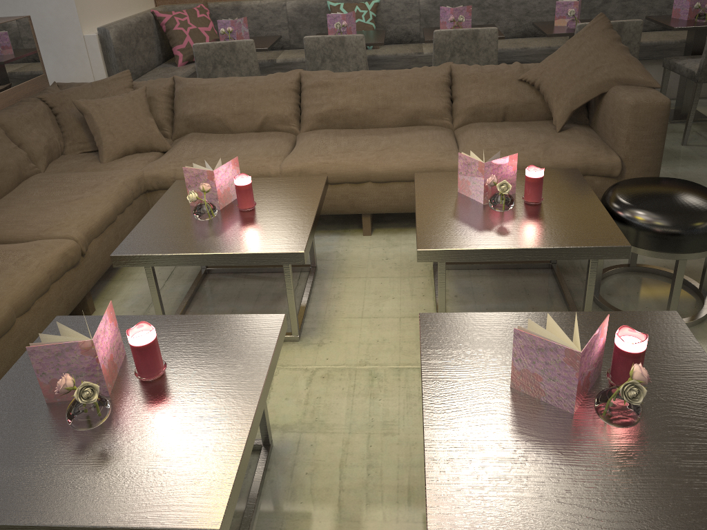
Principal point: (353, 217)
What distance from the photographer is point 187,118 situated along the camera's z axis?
3192mm

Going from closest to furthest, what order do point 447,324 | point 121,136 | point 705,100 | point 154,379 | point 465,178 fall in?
point 154,379 < point 447,324 < point 465,178 < point 121,136 < point 705,100

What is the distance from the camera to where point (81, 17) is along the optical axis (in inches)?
155

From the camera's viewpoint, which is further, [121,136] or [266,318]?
[121,136]

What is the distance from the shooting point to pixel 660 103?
99.6 inches

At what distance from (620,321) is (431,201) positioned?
87 centimetres

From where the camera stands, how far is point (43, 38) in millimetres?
3988

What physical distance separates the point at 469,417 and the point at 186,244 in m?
1.18

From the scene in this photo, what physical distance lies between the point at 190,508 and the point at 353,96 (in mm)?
2299

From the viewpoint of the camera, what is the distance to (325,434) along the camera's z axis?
1.81 m

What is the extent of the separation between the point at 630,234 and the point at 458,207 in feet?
1.91

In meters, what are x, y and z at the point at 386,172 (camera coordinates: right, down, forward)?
(0.15, -0.20, 2.73)

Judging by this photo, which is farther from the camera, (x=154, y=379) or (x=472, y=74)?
(x=472, y=74)

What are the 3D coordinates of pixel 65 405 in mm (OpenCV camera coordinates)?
(-652, 428, 1384)

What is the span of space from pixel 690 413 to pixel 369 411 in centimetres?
92

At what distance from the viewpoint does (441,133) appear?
9.92 ft

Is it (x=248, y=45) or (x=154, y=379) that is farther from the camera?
(x=248, y=45)

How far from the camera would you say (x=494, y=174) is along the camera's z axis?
2184 mm

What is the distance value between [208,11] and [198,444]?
4253 mm

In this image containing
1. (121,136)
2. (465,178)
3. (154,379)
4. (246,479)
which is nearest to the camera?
(154,379)

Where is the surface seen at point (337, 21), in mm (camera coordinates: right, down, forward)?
(-111, -1333, 4165)

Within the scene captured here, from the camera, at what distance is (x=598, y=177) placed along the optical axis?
2.68 metres

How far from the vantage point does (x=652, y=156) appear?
2620 mm
